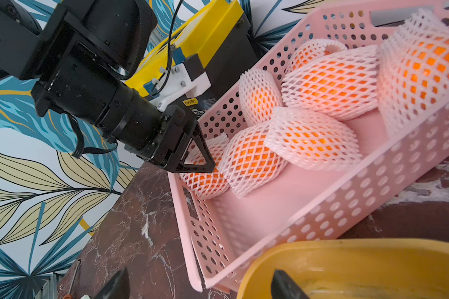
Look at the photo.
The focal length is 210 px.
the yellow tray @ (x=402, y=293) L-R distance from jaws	right 153 millimetres
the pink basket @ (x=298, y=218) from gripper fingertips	102 millimetres
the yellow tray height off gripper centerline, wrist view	down 63 millimetres
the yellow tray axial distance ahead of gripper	36 millimetres
